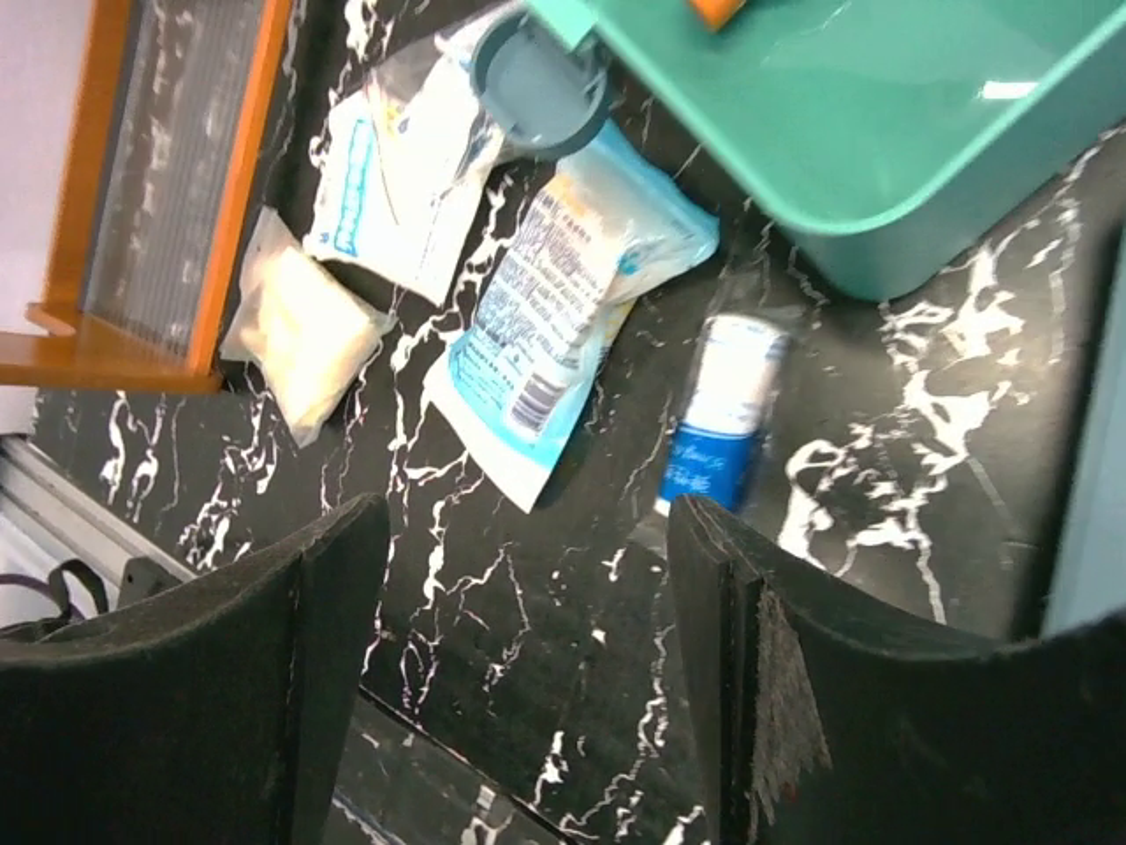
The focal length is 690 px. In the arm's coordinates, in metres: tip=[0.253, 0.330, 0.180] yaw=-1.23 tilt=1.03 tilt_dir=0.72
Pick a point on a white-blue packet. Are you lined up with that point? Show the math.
White-blue packet: at (611, 229)
Where the gripper would land if lowered straight down: (716, 485)
Gap right in the picture ≈ -0.037 m
Gap up in the picture ≈ 0.100 m
Picture right, in the arm's axes = (cos(yaw), sin(yaw)) = (cos(-1.23), sin(-1.23)) = (0.334, -0.942)
Picture up, in the arm's axes = (-sin(yaw), cos(yaw)) = (0.942, 0.334)
Move = gap right * picture right + gap up * picture up = -0.037 * (0.334, -0.942) + 0.100 * (0.942, 0.334) = (0.082, 0.068) m
Target = tip + move = (0.253, 0.330) + (0.082, 0.068) = (0.335, 0.398) m
Length of the move = sqrt(0.082^2 + 0.068^2) = 0.107 m
Lined up (within 0.02 m)? 0.107 >= 0.02, so no
